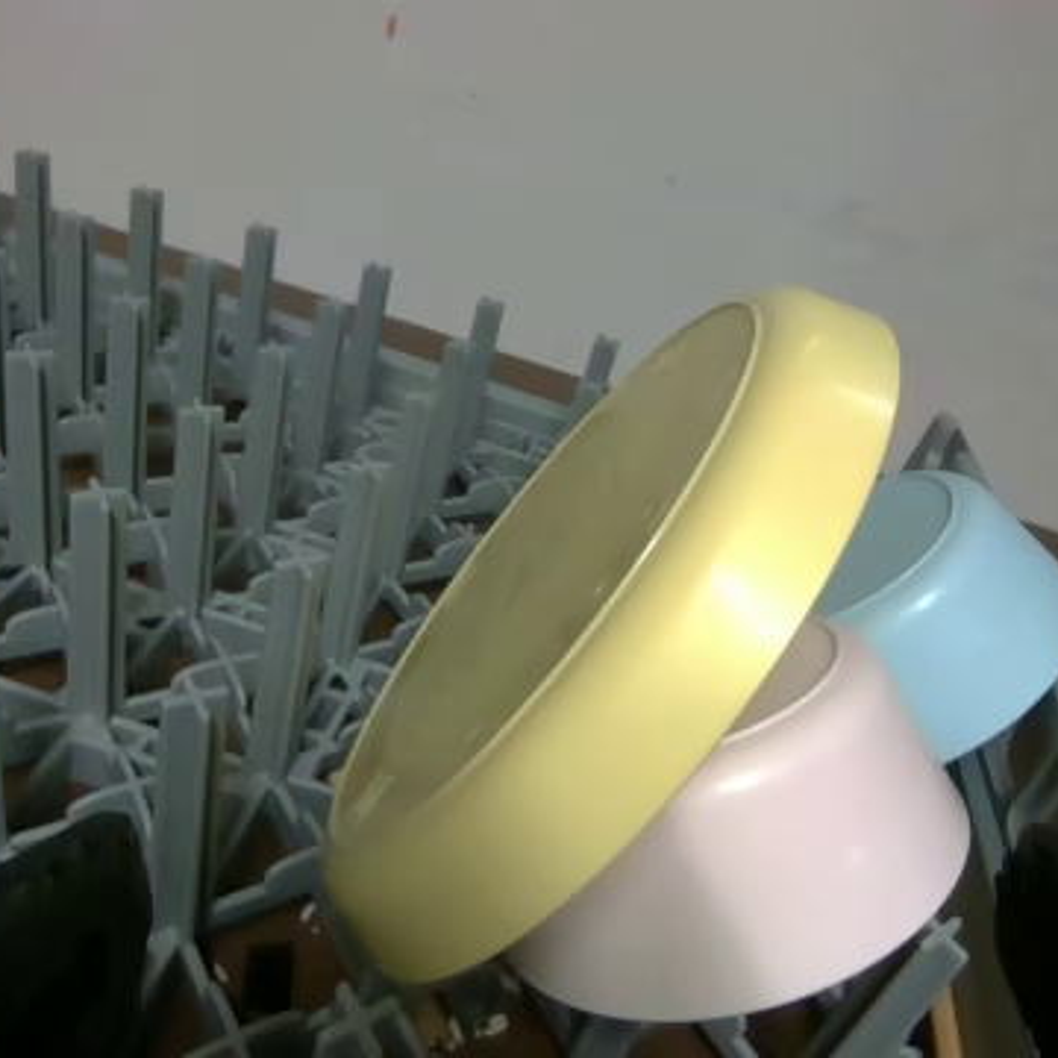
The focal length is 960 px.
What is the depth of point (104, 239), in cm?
59.5
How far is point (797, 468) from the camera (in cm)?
15.0
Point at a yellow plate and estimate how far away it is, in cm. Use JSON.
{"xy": [624, 603], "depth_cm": 14.8}
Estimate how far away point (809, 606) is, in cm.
14.4
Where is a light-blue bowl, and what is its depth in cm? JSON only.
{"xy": [953, 589], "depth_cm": 27.0}
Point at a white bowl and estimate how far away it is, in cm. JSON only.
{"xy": [789, 871], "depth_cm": 18.7}
